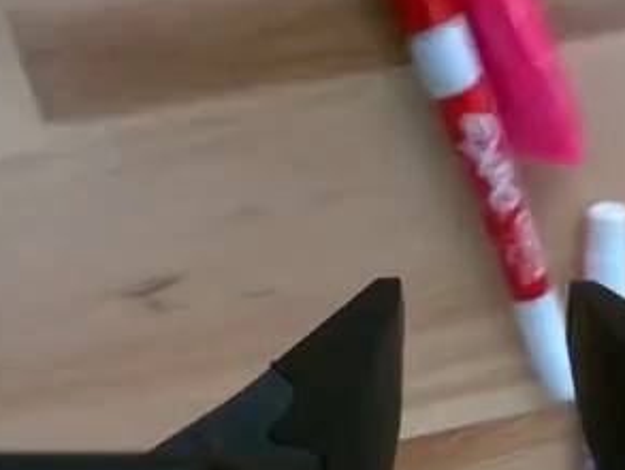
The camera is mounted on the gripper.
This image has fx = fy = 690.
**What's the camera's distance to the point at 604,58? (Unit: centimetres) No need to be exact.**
Approximately 13 cm.

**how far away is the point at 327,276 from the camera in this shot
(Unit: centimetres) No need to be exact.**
Approximately 15 cm.

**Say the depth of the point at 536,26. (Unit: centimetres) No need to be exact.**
Approximately 12 cm.

